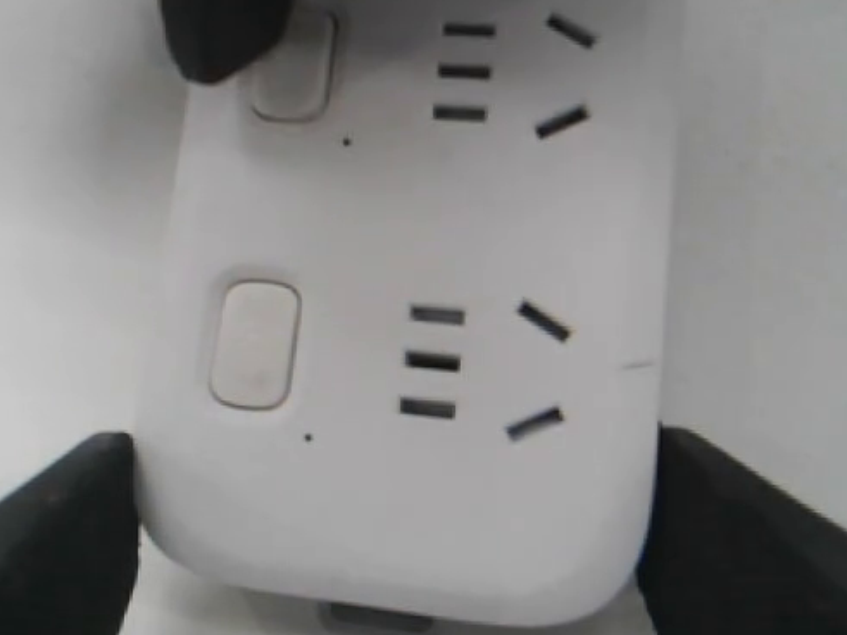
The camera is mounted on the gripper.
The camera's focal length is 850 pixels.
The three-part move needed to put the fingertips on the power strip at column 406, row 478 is 0.0 inches to the right, 0.5 inches up and 0.3 inches back.
